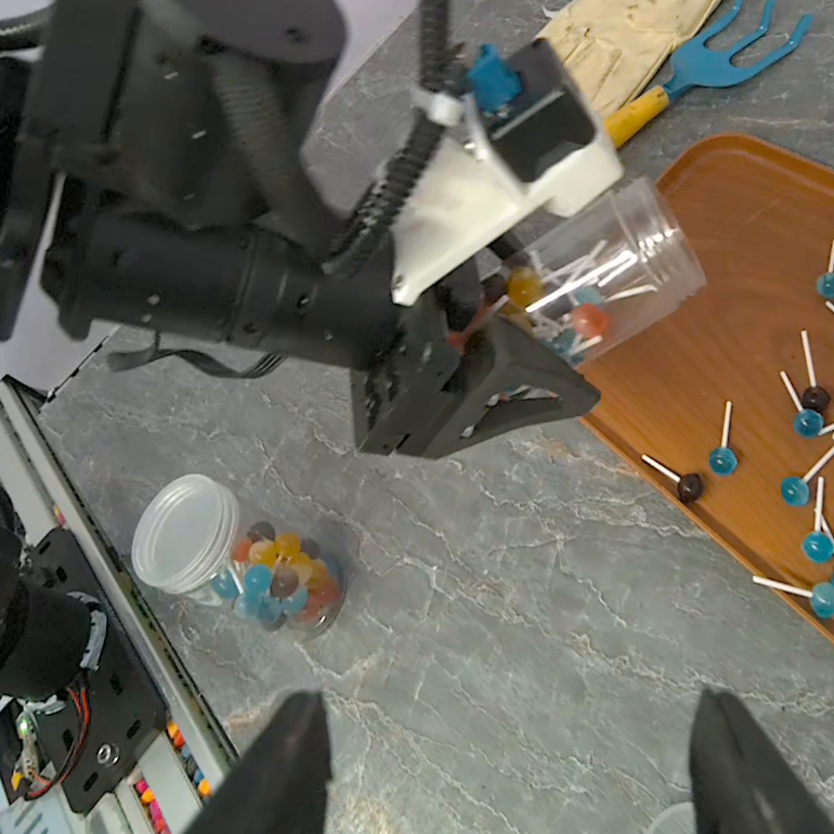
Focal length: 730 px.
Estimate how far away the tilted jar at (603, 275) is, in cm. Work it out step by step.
Physical size ≈ 6.5 cm
Endpoints: (529, 323), (680, 227)
Size in pixels = sqrt((680 - 529)^2 + (323 - 227)^2) = 179 px
Distance from the camera = focal length * physical size / size in pixels = 730 * 6.5 / 179 = 26.5 cm
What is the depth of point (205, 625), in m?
0.480
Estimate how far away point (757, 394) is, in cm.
41.8
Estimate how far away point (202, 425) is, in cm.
57.6
